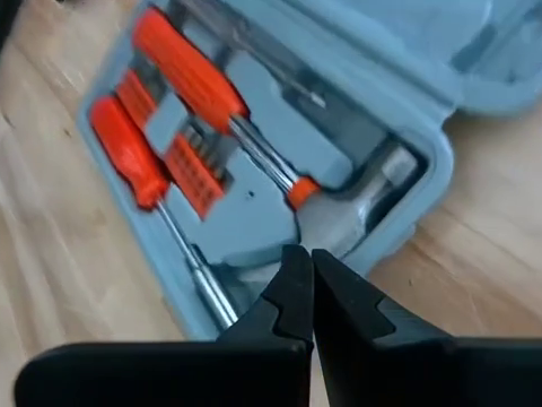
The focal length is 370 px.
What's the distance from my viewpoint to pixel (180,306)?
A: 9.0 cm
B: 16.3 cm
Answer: B
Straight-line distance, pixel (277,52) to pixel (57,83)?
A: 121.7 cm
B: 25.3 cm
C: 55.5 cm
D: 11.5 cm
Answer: B
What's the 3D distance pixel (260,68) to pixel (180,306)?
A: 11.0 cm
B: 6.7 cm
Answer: A
